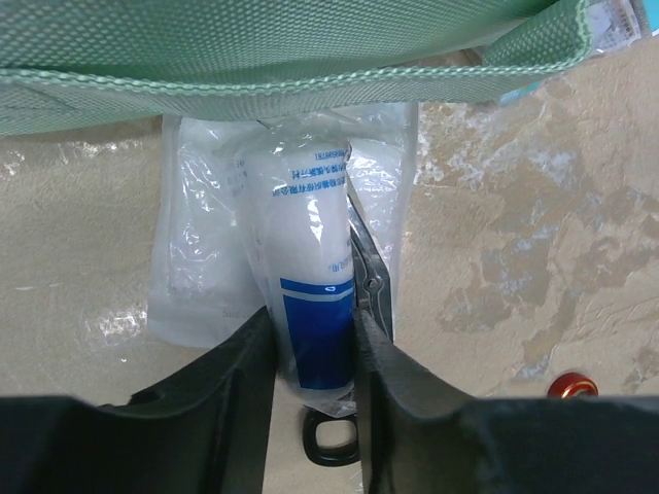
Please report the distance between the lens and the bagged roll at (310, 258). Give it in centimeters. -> 11.8 cm
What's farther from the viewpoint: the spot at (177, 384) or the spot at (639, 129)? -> The spot at (639, 129)
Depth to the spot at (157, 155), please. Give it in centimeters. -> 14.3 cm
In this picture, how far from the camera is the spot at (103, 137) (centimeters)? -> 13.7 cm
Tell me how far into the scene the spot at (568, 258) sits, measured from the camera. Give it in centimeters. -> 19.2 cm
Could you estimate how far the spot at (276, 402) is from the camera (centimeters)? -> 17.3 cm
